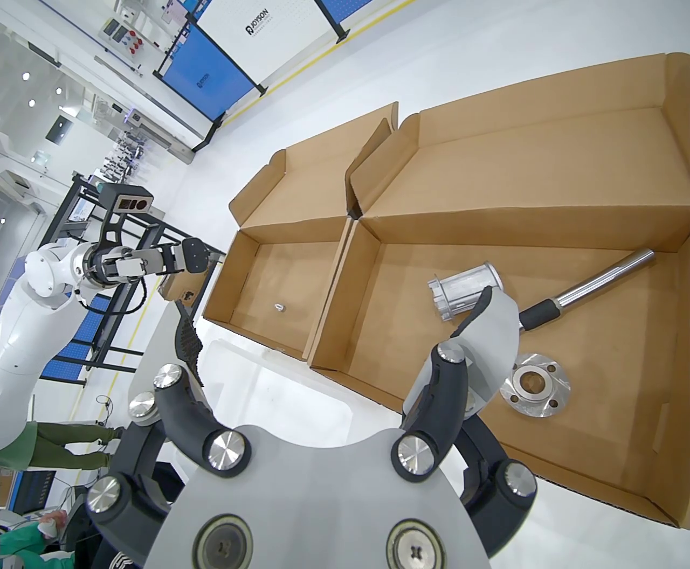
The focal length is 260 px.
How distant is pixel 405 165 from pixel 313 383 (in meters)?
0.377

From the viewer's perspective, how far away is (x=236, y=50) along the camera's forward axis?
2.837m

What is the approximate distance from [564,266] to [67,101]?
6211mm

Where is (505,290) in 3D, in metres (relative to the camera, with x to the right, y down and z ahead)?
(0.189, 0.016, 0.274)

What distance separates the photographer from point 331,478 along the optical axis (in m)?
0.056

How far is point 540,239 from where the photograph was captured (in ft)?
0.828

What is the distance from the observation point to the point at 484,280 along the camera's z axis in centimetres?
25.0

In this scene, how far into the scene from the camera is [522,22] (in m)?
1.192

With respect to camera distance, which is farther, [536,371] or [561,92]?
[561,92]

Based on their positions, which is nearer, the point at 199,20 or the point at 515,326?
the point at 515,326

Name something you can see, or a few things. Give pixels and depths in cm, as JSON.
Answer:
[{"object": "hub", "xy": [463, 287], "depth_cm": 25.8}, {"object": "rod", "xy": [597, 280], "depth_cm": 21.6}, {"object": "flange", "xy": [533, 383], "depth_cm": 21.7}]

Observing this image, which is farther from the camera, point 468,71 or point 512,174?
point 468,71

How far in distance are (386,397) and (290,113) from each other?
9.267 ft

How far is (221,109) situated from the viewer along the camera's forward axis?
3641 millimetres

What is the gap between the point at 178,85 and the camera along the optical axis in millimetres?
3362

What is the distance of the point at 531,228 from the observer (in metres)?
0.244

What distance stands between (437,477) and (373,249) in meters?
0.346

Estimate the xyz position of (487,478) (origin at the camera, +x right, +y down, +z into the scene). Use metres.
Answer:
(0.044, 0.057, 0.068)
